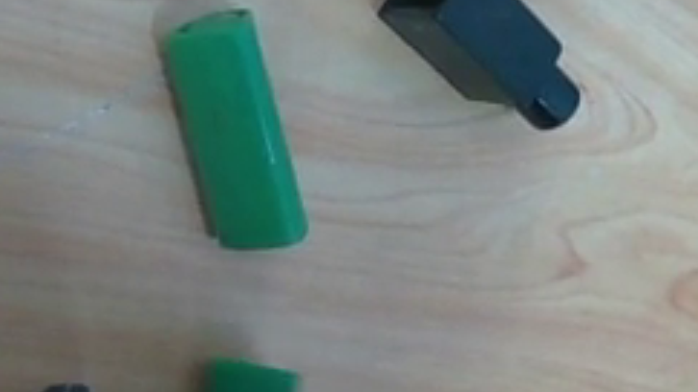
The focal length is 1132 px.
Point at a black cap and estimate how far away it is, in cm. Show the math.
Pixel: (480, 35)
Edges: (448, 81), (523, 5)
Apparent span = √((523 - 448)² + (81 - 5)²) = 107 px
True span ≈ 1.5 cm
Depth = focal length × true span / apparent span = 1132 × 1.5 / 107 = 15.9 cm
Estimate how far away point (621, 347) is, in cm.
20.4
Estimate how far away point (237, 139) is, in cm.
14.5
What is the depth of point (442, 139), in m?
0.17
